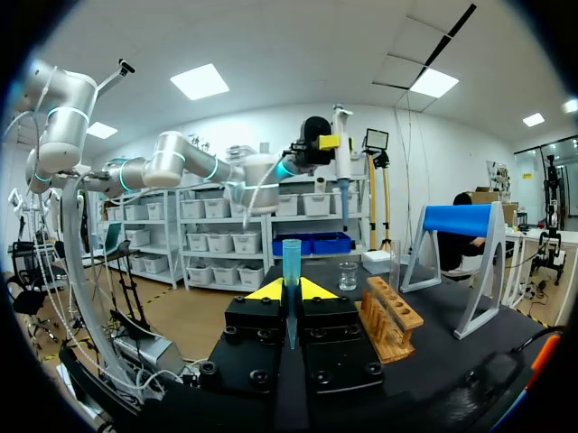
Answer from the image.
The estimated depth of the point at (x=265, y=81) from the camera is 2.02 m.
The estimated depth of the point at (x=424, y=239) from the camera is 2.42 m.
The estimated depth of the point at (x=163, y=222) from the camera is 2.12 m.
